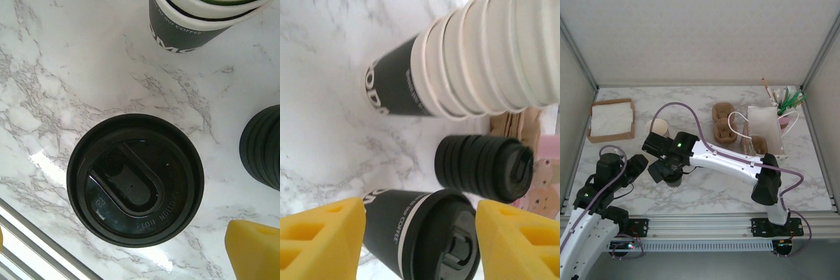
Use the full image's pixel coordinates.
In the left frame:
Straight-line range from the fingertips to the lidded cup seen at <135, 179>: 4 centimeters.
